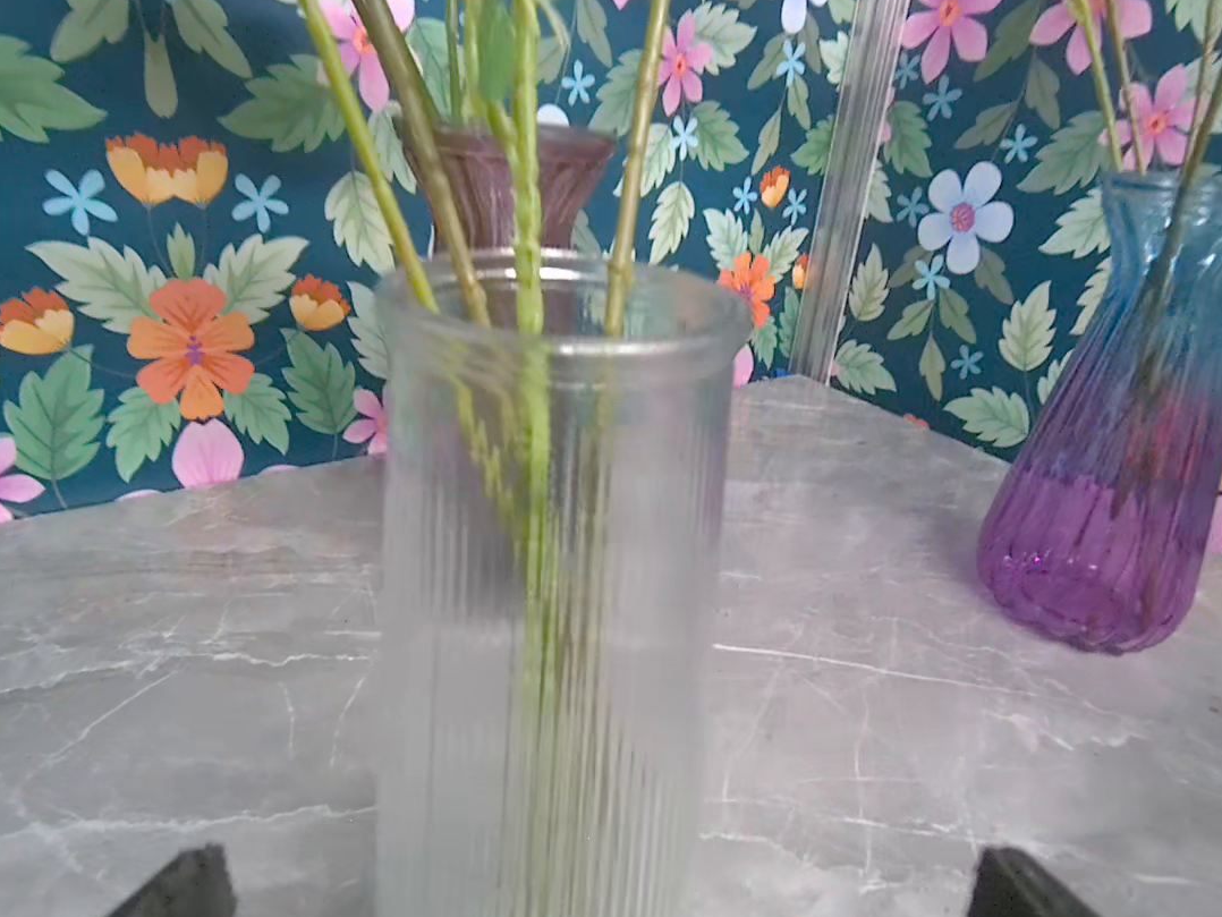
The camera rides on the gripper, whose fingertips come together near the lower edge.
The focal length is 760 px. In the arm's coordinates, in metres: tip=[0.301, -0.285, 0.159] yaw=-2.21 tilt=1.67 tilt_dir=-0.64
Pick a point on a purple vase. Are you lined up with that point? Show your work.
Purple vase: pixel (1106, 497)
Going straight down, the gripper lands: below the image
Offset right in the image ≈ 0.266 m
Offset up in the image ≈ 0.280 m
Image right, in the arm's axes = (cos(yaw), sin(yaw)) = (cos(-2.21), sin(-2.21)) = (-0.597, -0.803)
Image up, in the arm's axes = (-sin(yaw), cos(yaw)) = (0.803, -0.597)
Move = offset right × image right + offset up × image up = 0.266 × (-0.597, -0.803) + 0.280 × (0.803, -0.597) = (0.066, -0.381) m
Target = tip + move = (0.301, -0.285) + (0.066, -0.381) = (0.367, -0.666) m
Length of the move = √(0.066² + (-0.381)²) = 0.387 m
Lined up (within 0.02 m)? 0.387 ≥ 0.02, so no
